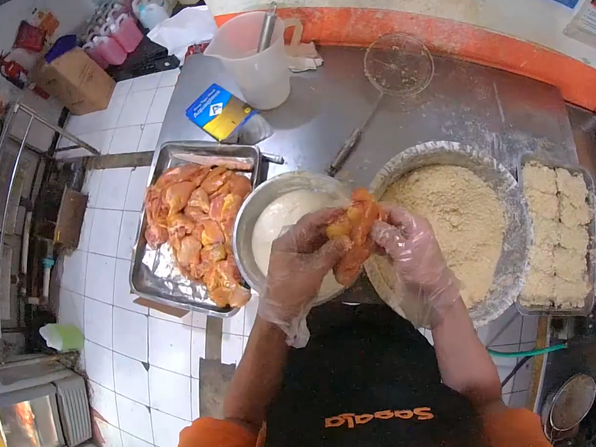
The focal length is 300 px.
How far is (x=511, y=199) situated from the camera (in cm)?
47.2

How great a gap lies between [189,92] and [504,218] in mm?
823

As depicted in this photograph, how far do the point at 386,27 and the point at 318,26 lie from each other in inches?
6.85

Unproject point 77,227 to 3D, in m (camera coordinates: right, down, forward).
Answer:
(-1.585, 0.033, 1.717)

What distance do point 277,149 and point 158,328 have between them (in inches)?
53.67

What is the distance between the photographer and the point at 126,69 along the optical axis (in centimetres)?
183.1

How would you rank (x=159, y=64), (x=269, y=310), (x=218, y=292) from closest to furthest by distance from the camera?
(x=269, y=310)
(x=218, y=292)
(x=159, y=64)

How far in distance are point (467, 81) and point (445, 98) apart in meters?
0.10

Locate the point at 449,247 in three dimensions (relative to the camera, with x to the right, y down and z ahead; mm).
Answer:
(294, 48, 532)

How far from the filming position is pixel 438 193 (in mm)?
545

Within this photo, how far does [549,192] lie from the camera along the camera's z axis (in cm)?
53.1

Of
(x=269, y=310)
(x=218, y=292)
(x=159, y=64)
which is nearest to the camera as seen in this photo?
(x=269, y=310)

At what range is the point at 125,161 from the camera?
175.4 centimetres

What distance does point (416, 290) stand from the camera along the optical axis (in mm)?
327

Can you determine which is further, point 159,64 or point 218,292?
point 159,64

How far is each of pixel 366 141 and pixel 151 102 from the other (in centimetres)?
174.7

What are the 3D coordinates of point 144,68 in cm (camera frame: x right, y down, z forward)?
(-116.8, -114.5, 180.6)

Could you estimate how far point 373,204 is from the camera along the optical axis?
0.33 meters

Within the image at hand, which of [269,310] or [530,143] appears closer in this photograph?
[269,310]

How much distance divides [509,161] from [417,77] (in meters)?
0.32

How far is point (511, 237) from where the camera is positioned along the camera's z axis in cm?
49.1

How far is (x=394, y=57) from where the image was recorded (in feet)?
2.13
